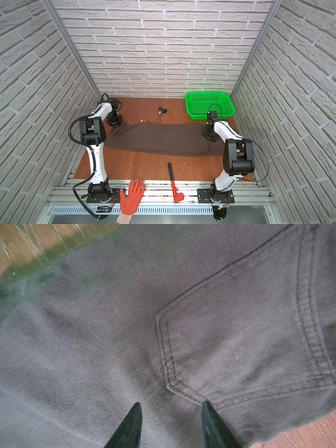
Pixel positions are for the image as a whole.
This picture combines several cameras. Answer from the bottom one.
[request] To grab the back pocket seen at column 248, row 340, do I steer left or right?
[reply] right
